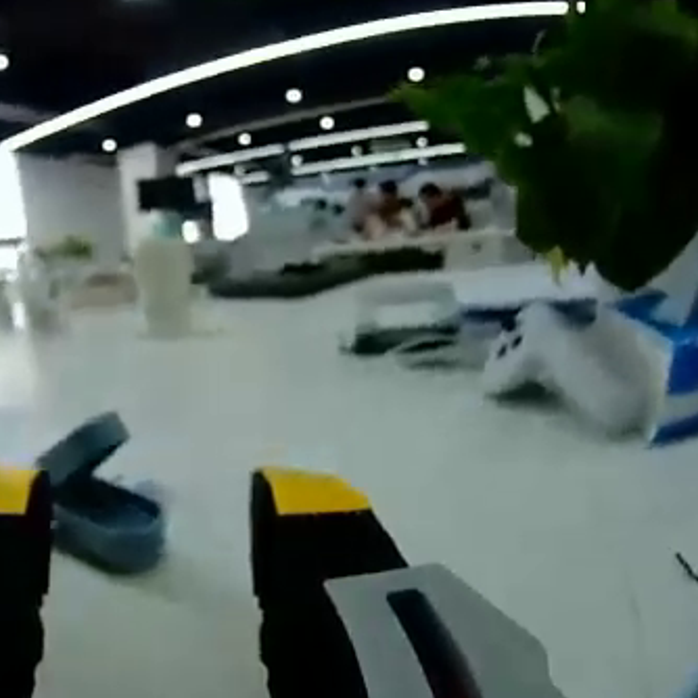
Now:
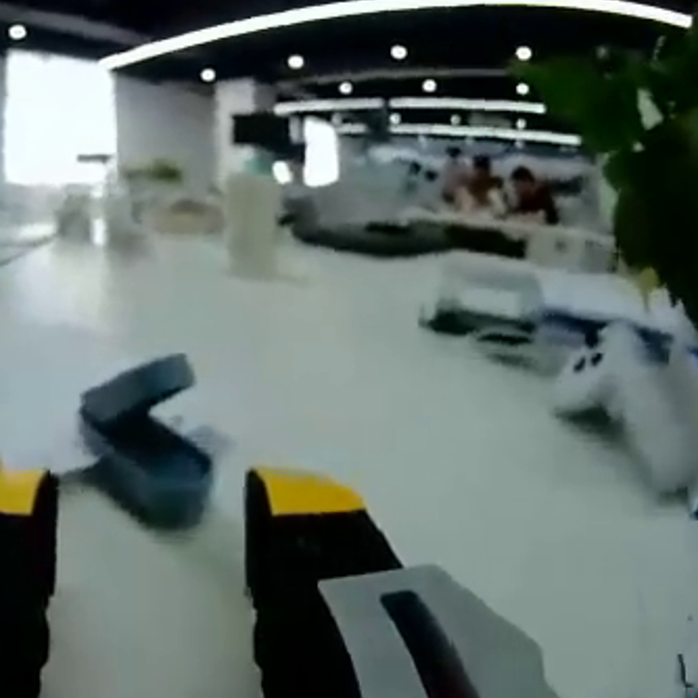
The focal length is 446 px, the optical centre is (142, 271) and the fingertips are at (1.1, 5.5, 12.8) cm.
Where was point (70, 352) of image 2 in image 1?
[6, 432]
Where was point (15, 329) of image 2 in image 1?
out of view
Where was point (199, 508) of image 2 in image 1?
[155, 554]
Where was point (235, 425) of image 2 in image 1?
[175, 475]
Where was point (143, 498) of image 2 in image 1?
[99, 548]
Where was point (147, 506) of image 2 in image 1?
[104, 555]
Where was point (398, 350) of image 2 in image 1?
[322, 378]
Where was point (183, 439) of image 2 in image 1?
[129, 493]
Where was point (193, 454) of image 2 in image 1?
[141, 504]
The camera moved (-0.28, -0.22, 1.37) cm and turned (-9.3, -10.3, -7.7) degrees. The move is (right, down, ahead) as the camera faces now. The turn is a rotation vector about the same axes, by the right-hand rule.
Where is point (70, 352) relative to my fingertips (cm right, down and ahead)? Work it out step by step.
Match in image 1: (6, 432)
Lens distortion: too large to triangulate
Depth by eye ≈ 30.4 cm
Right of the camera = (x − centre x) × depth ÷ focal length = (70 − 142) × 30.4 ÷ 446 = -4.9 cm
Down from the camera = (y − centre y) × depth ÷ focal length = (352 − 271) × 30.4 ÷ 446 = 5.5 cm
Offset = (right, down, depth) − fingertips = (-4.9, 5.5, 30.4) − (1.1, 5.5, 12.8) = (-6.0, 0.0, 17.6) cm
Between the fingers? no
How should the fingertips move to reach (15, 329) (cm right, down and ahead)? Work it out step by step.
Match in image 1: out of view, so can't triangulate
Depth by eye ≈ 35.1 cm
Right of the camera ≈ -10.3 cm
Down from the camera ≈ 4.7 cm
Offset = (right, down, depth) − fingertips = (-10.3, 4.7, 35.1) − (1.1, 5.5, 12.8) = (-11.4, -0.8, 22.3) cm
Between the fingers? no
